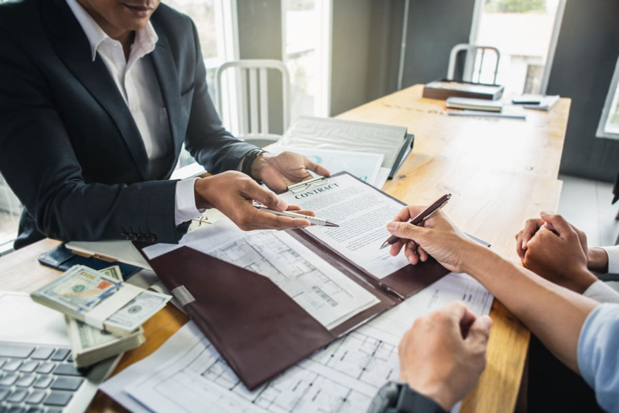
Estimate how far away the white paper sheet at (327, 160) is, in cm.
125.5
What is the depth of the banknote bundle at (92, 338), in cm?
54.8
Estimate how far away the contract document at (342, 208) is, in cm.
92.8
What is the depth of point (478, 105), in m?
2.213
